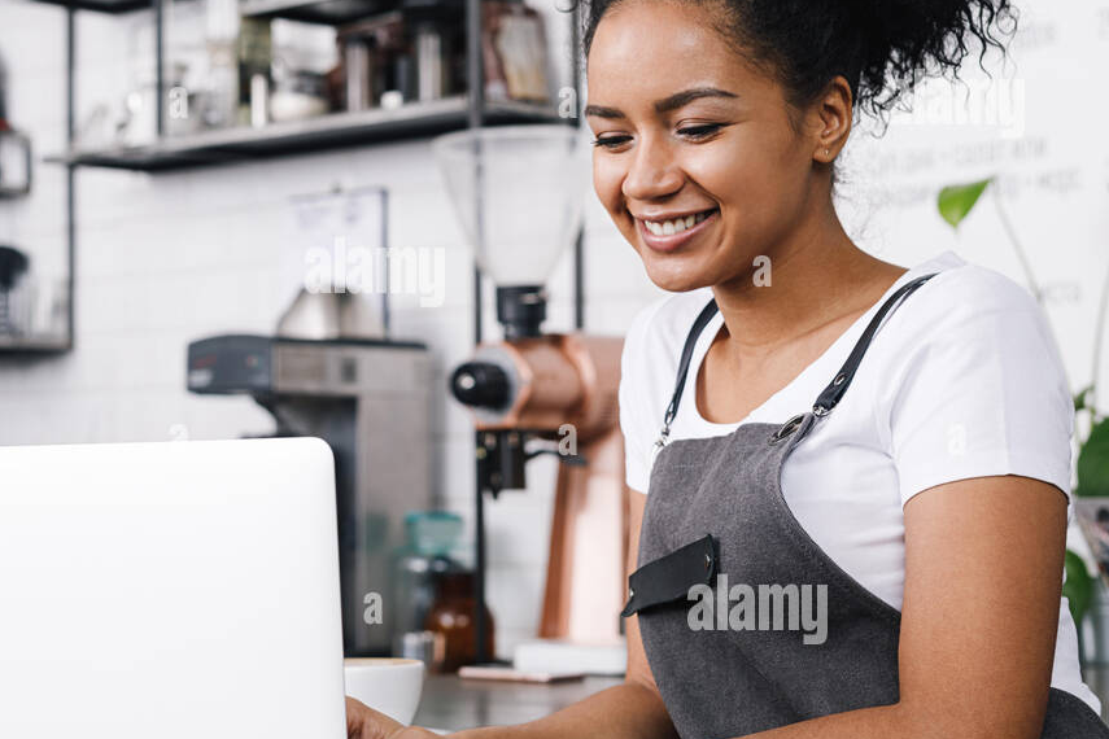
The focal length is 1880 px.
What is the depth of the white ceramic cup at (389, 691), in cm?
134.1
